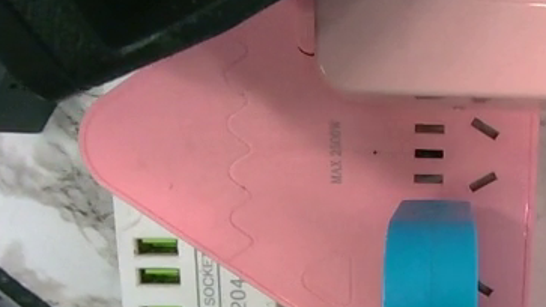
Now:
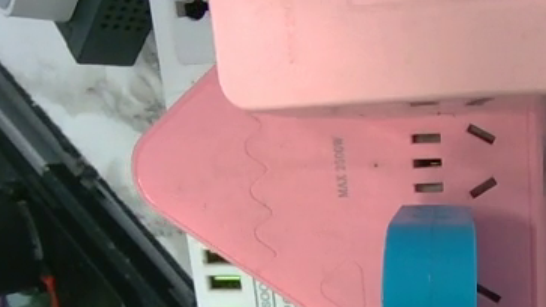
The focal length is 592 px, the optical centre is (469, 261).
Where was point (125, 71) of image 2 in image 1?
[31, 139]
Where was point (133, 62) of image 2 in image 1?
[42, 128]
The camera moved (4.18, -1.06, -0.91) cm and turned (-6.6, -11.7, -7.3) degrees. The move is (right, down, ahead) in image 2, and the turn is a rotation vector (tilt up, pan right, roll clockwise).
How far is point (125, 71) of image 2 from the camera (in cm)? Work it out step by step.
Match in image 1: (31, 139)
Lens distortion: too large to triangulate
Estimated depth ≈ 28.0 cm
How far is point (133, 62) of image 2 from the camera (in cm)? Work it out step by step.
Match in image 1: (42, 128)
Lens distortion: too large to triangulate
Estimated depth ≈ 27.3 cm
